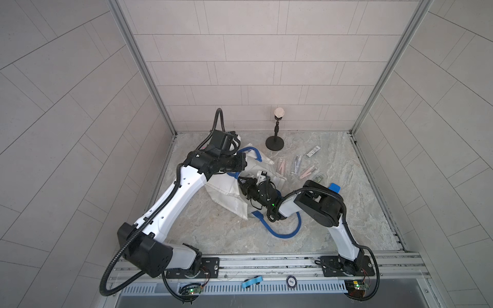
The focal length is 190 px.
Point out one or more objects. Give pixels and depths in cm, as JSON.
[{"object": "pink compass in clear case", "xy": [306, 173], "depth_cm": 101.6}, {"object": "blue tape piece", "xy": [258, 279], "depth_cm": 70.0}, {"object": "round black badge", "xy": [291, 280], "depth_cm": 71.0}, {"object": "black stand with pink ball", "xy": [275, 142], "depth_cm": 115.2}]
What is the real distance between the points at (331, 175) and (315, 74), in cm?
53.8
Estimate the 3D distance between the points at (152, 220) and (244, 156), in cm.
33.9
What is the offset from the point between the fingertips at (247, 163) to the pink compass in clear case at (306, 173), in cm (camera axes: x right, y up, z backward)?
30.3, -7.7, -25.7
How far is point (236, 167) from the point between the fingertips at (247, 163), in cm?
10.1
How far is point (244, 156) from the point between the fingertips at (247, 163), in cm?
10.1
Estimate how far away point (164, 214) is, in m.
0.419
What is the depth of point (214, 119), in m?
0.580
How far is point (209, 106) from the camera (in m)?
1.111
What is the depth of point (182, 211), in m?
0.471
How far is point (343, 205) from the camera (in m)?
0.520
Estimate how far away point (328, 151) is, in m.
1.129
